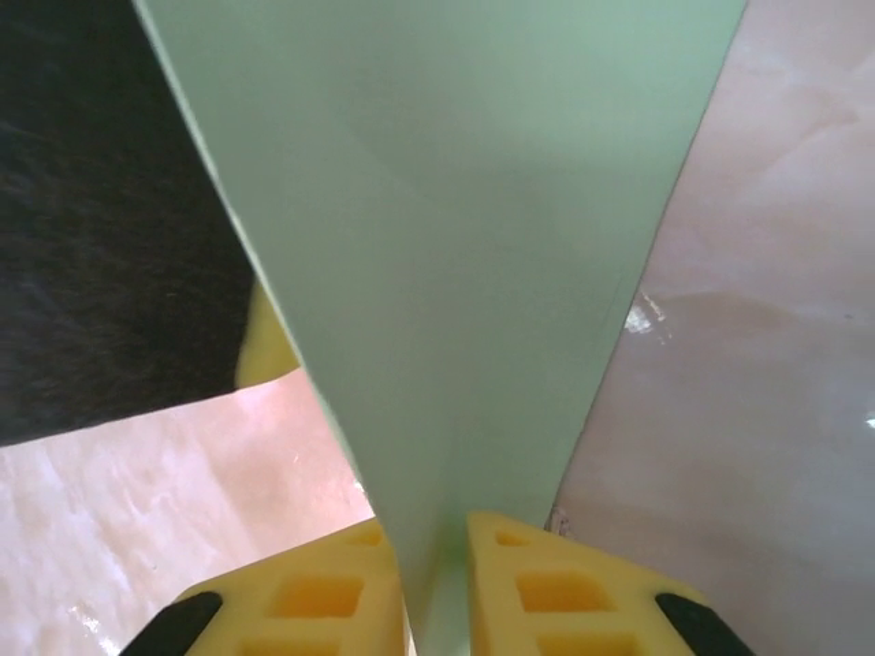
Seen from the camera, the green paper at (445, 174) lies at a depth of 3.5 in.
Before approaching the green paper at (445, 174), the arm must first move 0.0 in to the right and 2.3 in up.
